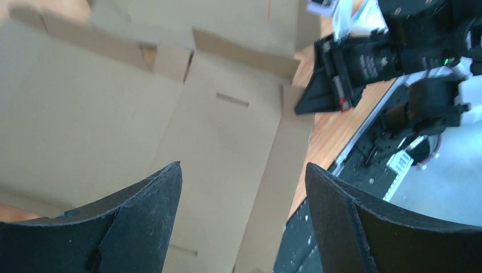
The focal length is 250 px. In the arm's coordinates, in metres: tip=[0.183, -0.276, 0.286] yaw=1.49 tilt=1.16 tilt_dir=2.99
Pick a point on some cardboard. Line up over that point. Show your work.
Cardboard: at (121, 105)
Going straight down, the gripper lands at: (216, 190)
Offset right in the image ≈ -0.166 m
Offset up in the image ≈ 0.137 m
Image right, in the arm's axes = (cos(yaw), sin(yaw)) = (cos(1.49), sin(1.49)) = (0.081, 0.997)
Image up, in the arm's axes = (-sin(yaw), cos(yaw)) = (-0.997, 0.081)
Move = offset right × image right + offset up × image up = -0.166 × (0.081, 0.997) + 0.137 × (-0.997, 0.081) = (-0.150, -0.154) m
Target = tip + move = (0.183, -0.276) + (-0.150, -0.154) = (0.033, -0.430) m
Distance to move = √((-0.150)² + (-0.154)²) = 0.215 m
Lined up before the move (within 0.02 m)? 0.215 ≥ 0.02, so no
